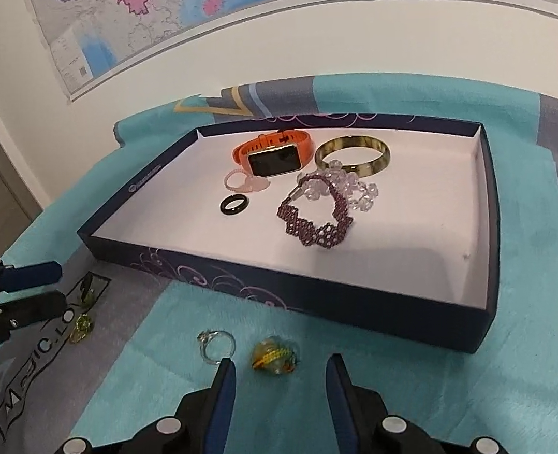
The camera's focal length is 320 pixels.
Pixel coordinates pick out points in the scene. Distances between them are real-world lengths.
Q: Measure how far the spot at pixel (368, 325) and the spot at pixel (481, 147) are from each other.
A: about 17.1 centimetres
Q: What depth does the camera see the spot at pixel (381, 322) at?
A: about 12.7 centimetres
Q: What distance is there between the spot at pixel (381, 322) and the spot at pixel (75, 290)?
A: about 24.3 centimetres
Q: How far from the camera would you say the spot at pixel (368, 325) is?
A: about 13.3 centimetres
